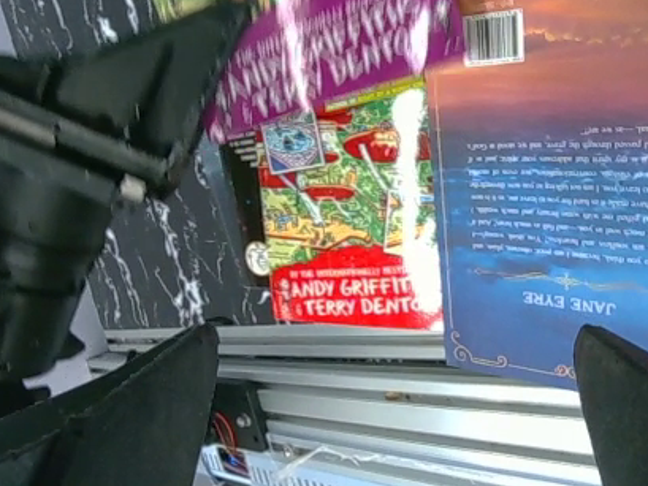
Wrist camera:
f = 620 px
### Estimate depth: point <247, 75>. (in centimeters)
29.9cm

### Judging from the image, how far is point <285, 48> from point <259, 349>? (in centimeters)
33.5cm

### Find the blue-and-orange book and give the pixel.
<588, 141>

